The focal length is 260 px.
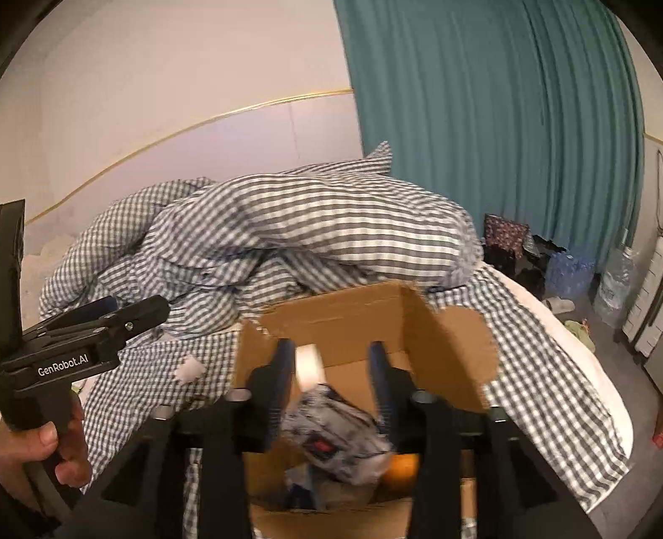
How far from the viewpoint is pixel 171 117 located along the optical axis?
1013 millimetres

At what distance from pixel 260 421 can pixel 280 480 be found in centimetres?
27.9

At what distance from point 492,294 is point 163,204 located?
824 millimetres

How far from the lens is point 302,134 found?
3.934 feet

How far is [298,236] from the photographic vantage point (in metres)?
0.398

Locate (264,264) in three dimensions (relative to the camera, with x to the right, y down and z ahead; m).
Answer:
(-0.146, -0.011, 0.550)

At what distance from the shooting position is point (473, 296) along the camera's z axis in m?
0.491

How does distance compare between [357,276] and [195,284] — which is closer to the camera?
[357,276]

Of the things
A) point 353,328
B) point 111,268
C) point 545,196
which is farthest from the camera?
point 545,196

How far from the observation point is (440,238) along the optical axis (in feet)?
1.226

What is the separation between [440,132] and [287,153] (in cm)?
92.7

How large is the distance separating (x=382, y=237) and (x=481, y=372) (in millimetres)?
226

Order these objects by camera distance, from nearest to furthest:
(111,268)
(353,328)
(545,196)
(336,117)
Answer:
(353,328) → (111,268) → (336,117) → (545,196)

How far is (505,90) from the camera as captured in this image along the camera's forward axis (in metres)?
1.177

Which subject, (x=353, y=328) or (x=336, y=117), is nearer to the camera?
(x=353, y=328)

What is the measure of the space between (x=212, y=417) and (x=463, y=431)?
0.083 m

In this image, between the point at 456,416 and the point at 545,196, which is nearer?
the point at 456,416

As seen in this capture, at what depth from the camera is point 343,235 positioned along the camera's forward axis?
37.1 centimetres

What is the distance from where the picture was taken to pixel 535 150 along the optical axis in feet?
4.576

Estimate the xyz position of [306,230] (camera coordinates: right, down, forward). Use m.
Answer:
(-0.038, -0.060, 0.391)

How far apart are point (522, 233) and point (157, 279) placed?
2.156 metres

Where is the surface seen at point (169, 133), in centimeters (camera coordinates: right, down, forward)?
(-86.4, -74.1, 105.2)

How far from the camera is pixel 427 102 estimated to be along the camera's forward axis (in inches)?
48.42
